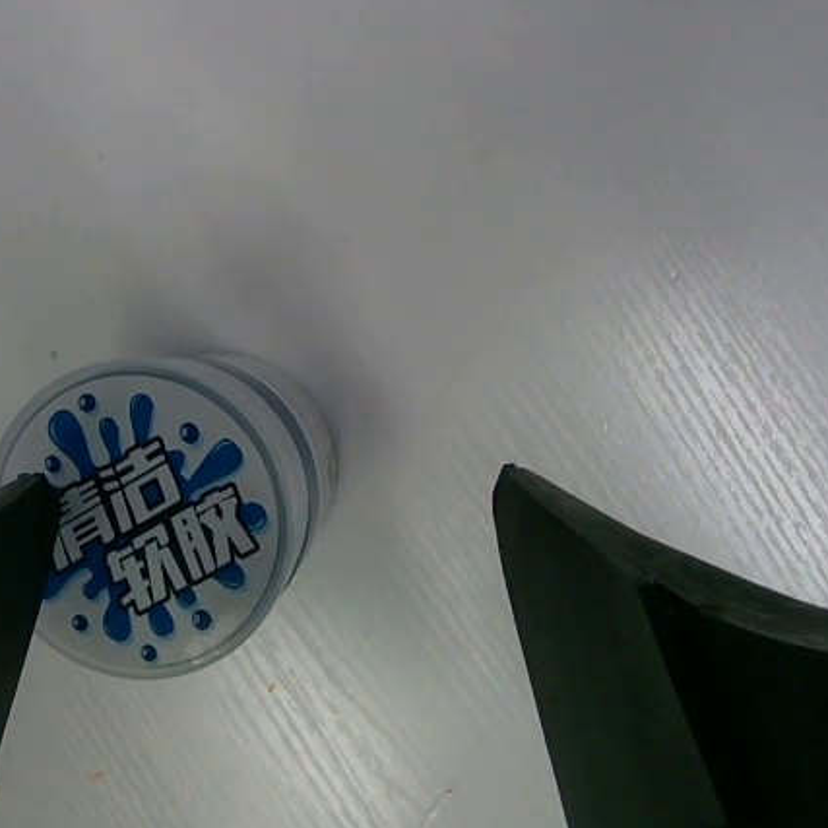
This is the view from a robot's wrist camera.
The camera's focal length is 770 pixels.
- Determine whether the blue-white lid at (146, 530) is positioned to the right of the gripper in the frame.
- No.
